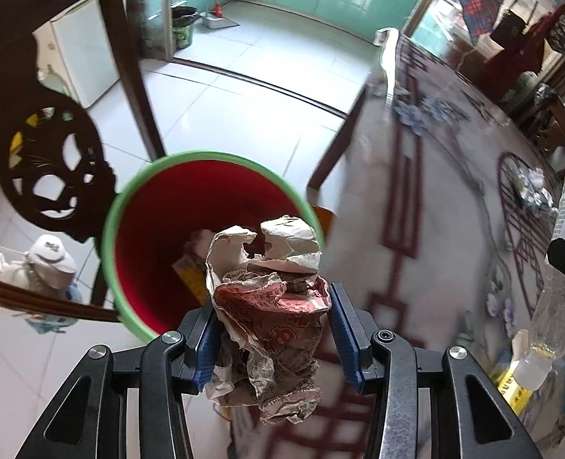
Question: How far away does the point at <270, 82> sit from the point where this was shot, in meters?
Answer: The depth is 1.34m.

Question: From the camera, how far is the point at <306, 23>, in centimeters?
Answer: The camera is 181cm from the point at <306, 23>.

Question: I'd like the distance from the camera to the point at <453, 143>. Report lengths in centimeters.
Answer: The depth is 31cm.

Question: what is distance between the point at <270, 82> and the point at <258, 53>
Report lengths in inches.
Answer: Around 14in, point to point.

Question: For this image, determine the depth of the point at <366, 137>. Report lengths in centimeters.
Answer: Roughly 29cm from the viewpoint.

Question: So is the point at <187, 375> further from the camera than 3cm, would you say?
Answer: Yes

